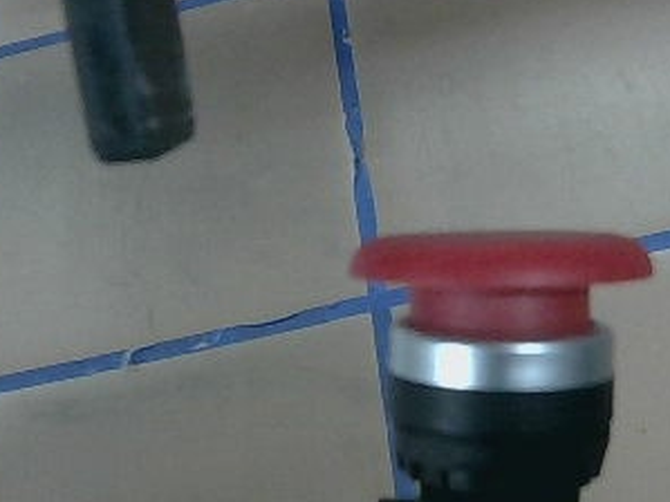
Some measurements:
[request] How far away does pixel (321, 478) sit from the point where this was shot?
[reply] 478 mm
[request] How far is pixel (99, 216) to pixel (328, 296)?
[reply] 148 mm
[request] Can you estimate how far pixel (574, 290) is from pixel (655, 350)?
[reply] 367 mm
